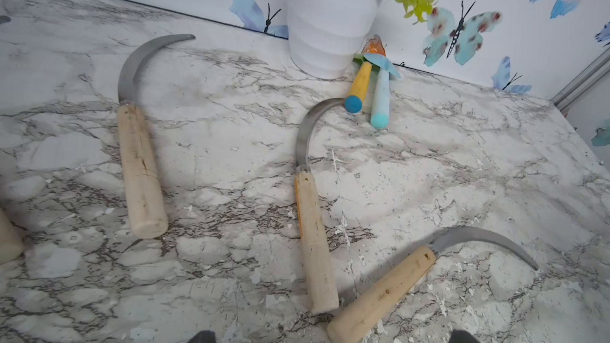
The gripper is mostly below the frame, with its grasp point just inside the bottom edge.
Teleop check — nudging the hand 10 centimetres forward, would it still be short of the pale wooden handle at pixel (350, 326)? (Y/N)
N

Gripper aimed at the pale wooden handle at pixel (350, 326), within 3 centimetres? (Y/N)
N

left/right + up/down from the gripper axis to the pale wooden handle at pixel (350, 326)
right: 1.6 centimetres; down: 7.0 centimetres

